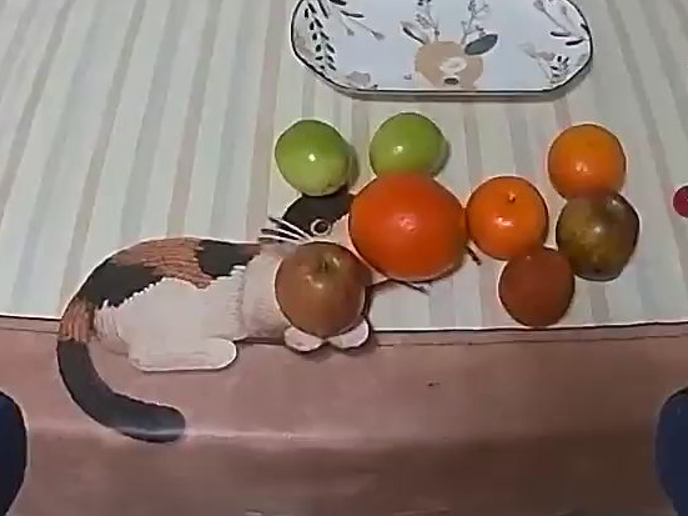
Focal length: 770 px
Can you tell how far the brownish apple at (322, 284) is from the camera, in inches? Approximately 19.6 in
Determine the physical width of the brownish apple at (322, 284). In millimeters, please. Approximately 62 mm
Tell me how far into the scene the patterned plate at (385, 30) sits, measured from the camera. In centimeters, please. Approximately 70.5 cm
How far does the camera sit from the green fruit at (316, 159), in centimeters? Approximately 57.6 cm
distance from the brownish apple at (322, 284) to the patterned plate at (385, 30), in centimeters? Approximately 29.5 cm
